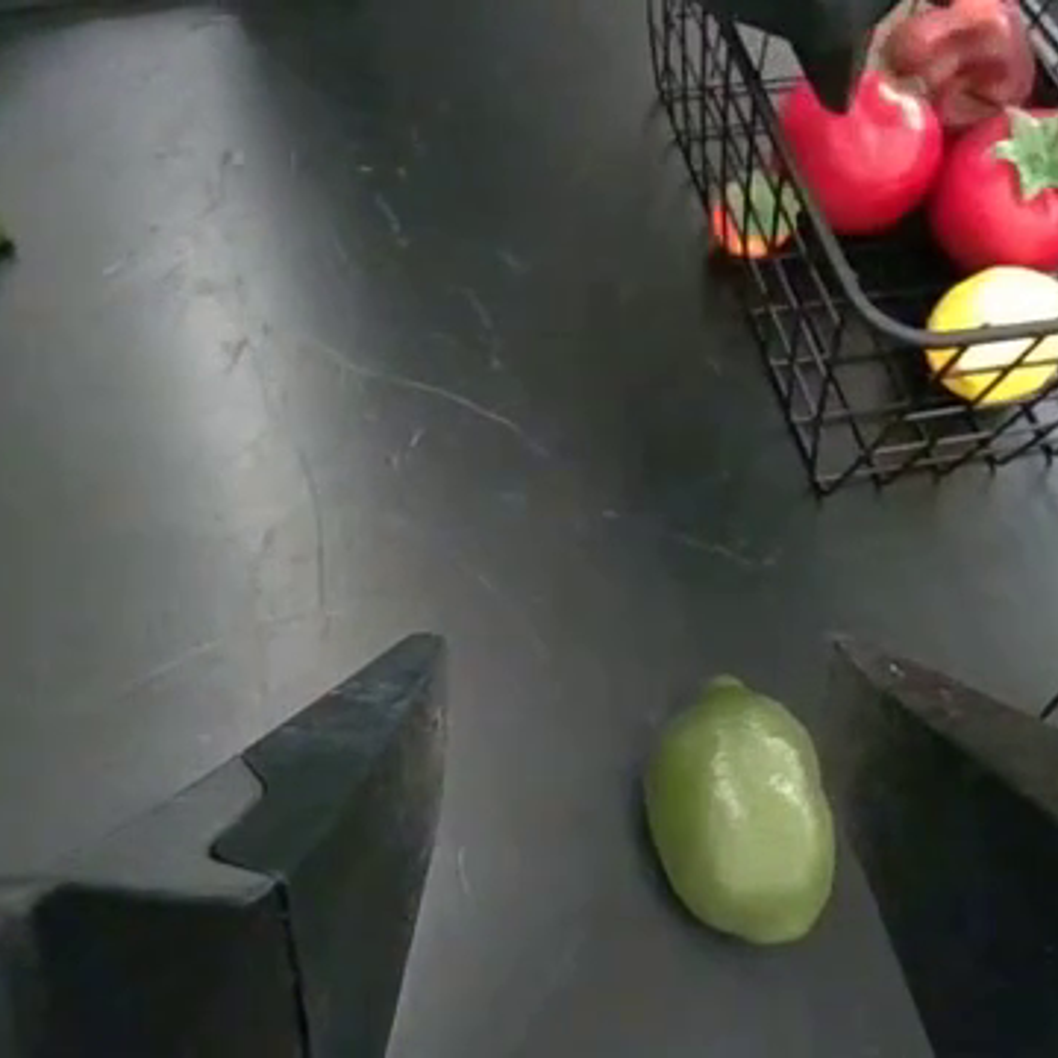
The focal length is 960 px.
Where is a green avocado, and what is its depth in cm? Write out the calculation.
Position in the image: (742, 809)
Endpoints: (706, 685), (771, 945)
Apparent span = √((771 − 706)² + (945 − 685)²) = 268 px
Real span ≈ 7.5 cm
Depth = focal length × real span ÷ apparent span = 960 × 7.5 ÷ 268 = 26.9 cm
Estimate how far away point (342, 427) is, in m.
0.371
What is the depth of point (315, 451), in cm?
36.5
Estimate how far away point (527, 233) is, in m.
0.425
